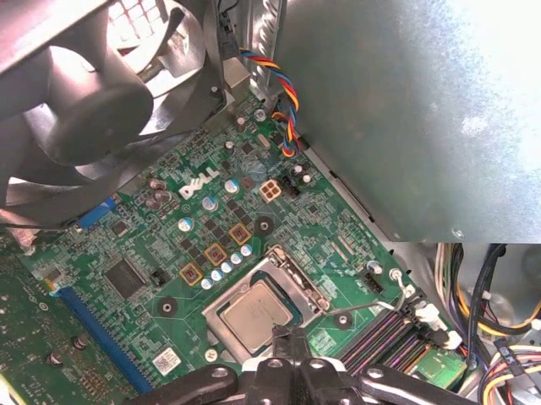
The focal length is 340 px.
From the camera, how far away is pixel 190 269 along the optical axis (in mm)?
195

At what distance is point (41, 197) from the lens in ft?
0.421

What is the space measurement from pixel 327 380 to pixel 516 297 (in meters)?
0.197

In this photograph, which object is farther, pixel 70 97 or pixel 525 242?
pixel 525 242

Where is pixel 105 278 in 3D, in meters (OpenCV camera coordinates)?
(-0.097, 0.042, 0.195)

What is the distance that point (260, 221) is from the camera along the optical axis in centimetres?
20.8

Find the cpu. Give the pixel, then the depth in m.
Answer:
[254,315], 0.196 m

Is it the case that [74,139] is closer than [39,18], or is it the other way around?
[39,18]

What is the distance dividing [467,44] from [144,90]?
9.4cm

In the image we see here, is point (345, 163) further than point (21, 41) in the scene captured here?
Yes

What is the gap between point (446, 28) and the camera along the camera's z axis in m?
0.085

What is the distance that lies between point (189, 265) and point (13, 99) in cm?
13.0

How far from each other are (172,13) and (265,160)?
12.5 cm

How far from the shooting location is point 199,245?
0.204 metres

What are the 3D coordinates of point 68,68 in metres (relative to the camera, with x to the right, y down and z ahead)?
(-0.054, -0.037, 0.088)

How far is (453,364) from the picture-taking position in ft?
0.577

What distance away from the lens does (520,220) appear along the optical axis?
0.363ft

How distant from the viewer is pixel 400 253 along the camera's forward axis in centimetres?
22.4
